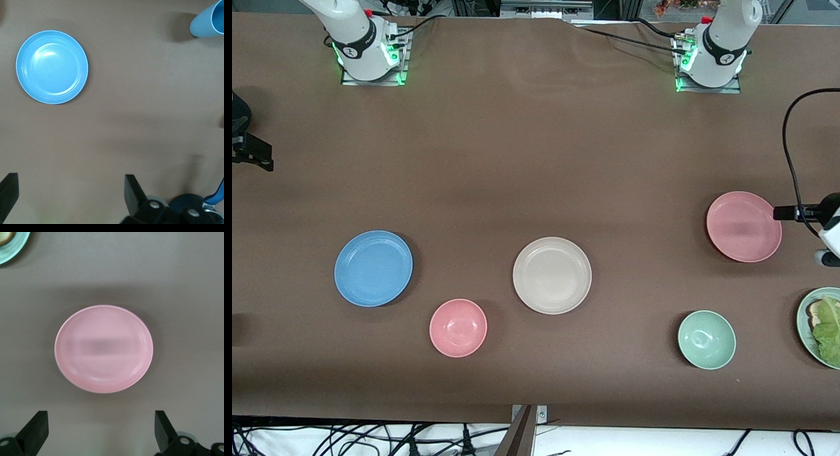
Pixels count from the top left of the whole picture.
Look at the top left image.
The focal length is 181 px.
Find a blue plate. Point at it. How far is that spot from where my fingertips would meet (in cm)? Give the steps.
Where the fingertips would meet: pixel (73, 178), depth: about 16.4 cm
Blue plate: pixel (51, 67), depth: about 51.3 cm
Ahead = object depth - fingertip depth = 51.3 - 16.4 = 34.9 cm
Right of the fingertips: about -8.3 cm
Down from the fingertips: about -18.9 cm
Total distance = sqrt(ahead^2 + right^2 + down^2) = sqrt(34.9^2 + (-8.3)^2 + (-18.9)^2) = 40.5 cm
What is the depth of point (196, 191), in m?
0.620
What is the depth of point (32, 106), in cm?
54.3
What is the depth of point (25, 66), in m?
0.504
